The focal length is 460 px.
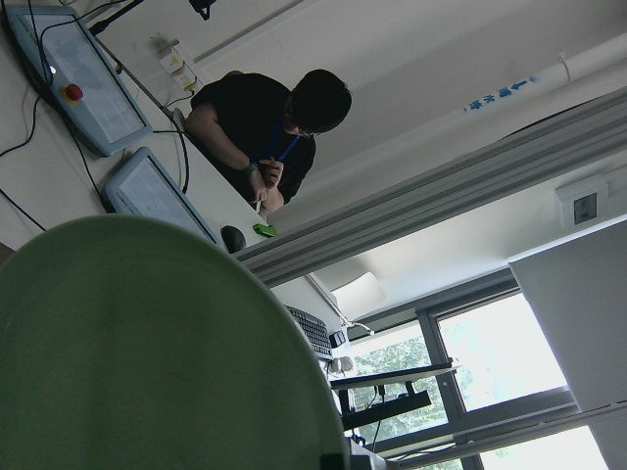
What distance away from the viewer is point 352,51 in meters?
2.486

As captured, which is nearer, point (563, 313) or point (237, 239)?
point (237, 239)

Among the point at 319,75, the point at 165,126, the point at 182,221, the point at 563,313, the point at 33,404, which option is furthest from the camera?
the point at 563,313

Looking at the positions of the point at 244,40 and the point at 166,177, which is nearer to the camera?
the point at 166,177

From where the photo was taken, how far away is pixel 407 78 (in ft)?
8.646

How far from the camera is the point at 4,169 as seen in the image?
0.686 m

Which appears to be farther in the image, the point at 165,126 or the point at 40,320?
the point at 165,126

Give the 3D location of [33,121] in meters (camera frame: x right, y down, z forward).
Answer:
(-0.477, -0.197, 0.773)

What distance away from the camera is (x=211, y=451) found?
198mm

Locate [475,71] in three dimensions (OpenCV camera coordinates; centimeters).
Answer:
(93.6, -96.1, 263.8)

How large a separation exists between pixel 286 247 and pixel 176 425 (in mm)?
349

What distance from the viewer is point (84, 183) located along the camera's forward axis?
831 millimetres

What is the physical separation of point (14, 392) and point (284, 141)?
5.234 ft

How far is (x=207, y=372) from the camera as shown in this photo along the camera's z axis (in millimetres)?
204

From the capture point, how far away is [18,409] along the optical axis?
0.607 feet

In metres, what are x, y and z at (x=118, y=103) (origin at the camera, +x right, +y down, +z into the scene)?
(-0.418, -0.287, 0.971)

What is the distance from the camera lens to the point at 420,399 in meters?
1.272

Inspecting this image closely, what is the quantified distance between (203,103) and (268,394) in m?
1.473

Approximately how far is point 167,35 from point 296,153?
3.490 feet

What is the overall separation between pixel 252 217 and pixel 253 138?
0.334 m

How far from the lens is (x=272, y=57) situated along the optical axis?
2.454 meters

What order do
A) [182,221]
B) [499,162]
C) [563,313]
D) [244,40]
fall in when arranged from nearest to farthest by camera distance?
[499,162], [182,221], [244,40], [563,313]

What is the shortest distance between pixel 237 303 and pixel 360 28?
2.471 m
